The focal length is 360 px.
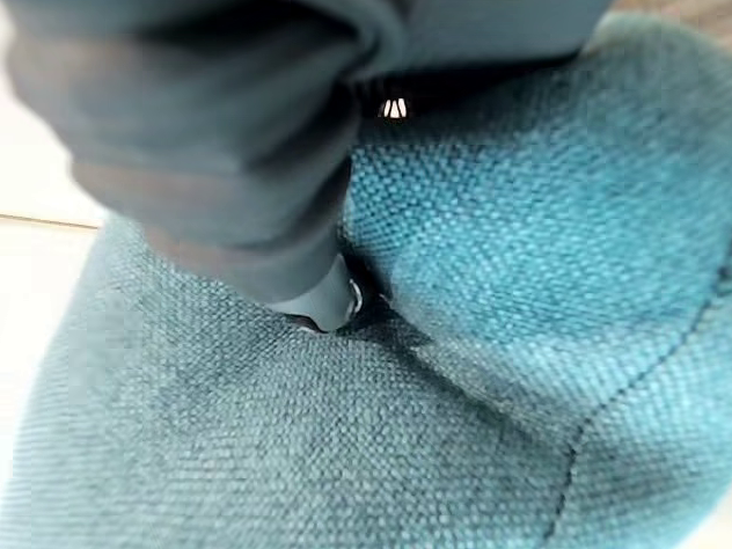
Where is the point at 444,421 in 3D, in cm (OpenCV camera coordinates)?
(1.8, 3.4, 8.4)

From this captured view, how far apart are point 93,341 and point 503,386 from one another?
4.97 inches

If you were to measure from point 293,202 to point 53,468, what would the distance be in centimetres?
12.5

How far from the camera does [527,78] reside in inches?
2.85

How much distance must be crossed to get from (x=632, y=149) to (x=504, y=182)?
0.071 ft

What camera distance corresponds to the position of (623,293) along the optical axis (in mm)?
78

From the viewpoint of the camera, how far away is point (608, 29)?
0.220ft

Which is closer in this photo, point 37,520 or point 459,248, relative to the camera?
point 459,248

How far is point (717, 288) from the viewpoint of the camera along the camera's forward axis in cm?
7.1

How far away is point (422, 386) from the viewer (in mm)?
88

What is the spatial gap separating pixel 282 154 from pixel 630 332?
0.253 ft

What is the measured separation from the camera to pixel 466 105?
0.253 ft

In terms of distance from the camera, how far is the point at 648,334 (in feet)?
0.25

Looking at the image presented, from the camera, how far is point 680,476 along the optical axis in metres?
0.08

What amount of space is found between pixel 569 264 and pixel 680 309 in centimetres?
2.1

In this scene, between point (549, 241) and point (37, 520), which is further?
point (37, 520)

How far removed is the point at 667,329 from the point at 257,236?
3.20 inches

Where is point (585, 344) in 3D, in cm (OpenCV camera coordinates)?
(4.7, 1.5, 8.0)

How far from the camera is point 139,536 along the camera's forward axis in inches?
3.62

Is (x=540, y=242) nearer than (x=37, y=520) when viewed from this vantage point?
Yes

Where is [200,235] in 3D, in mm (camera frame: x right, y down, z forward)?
(-30, -7, 65)
